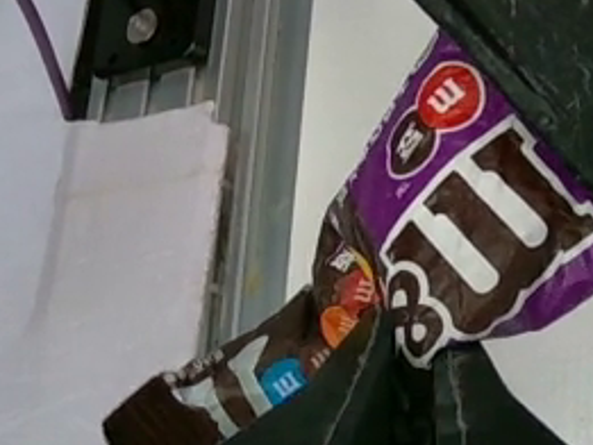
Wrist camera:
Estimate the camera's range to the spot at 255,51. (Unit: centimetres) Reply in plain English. In this image, the depth of the spot at 255,51 is roughly 43.9 centimetres.
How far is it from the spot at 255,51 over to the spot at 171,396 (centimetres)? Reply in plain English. The straight-line distance between the spot at 255,51 and the spot at 171,396 is 30.5 centimetres.
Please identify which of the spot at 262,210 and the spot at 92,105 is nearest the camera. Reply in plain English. Between the spot at 92,105 and the spot at 262,210, the nearer to the camera turns out to be the spot at 262,210.
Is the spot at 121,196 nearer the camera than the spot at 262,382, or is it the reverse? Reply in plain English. The nearer to the camera, of the spot at 121,196 and the spot at 262,382, is the spot at 262,382.
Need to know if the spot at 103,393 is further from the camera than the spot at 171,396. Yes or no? yes
